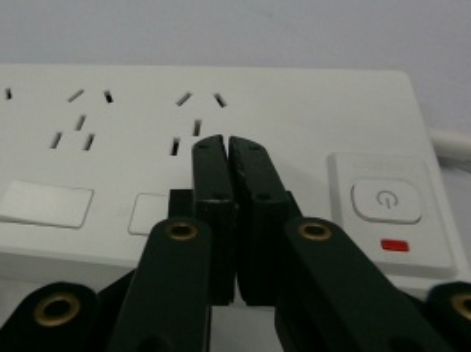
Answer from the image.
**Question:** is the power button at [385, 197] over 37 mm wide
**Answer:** nope

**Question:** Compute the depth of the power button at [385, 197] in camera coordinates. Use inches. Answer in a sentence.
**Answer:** Relative to the camera, the power button at [385, 197] sits at a depth of 4 in.

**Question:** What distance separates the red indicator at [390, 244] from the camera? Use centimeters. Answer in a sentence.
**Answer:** Seen from the camera, the red indicator at [390, 244] lies at a depth of 10 cm.

